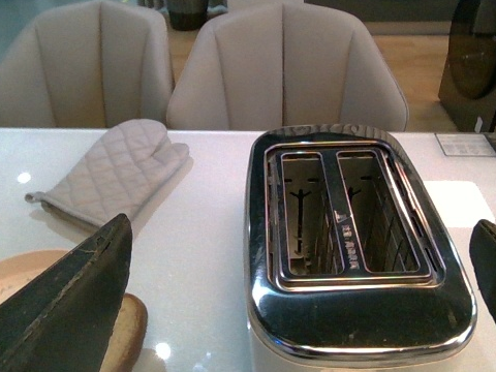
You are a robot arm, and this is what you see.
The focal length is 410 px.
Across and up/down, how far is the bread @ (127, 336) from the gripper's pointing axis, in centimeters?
left by 13.6 and down by 27.4
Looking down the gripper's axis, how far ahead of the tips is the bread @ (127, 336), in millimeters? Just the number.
157
